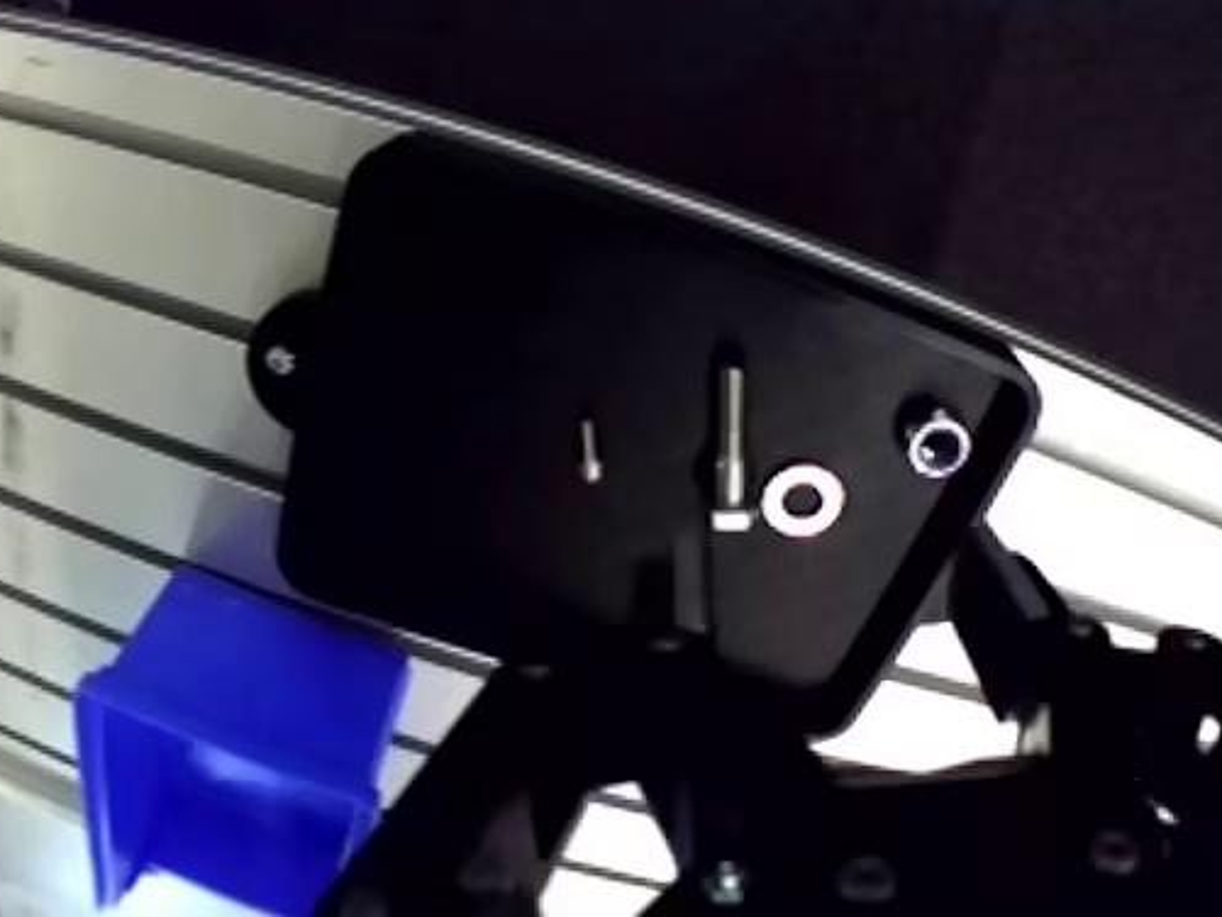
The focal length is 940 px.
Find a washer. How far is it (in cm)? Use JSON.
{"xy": [803, 476], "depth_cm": 27.4}
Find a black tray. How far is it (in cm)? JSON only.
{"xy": [537, 303], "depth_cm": 25.3}
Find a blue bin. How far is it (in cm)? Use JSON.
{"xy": [235, 718], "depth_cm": 25.6}
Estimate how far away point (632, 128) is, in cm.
112.1
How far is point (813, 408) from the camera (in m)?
0.27
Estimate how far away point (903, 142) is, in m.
1.12
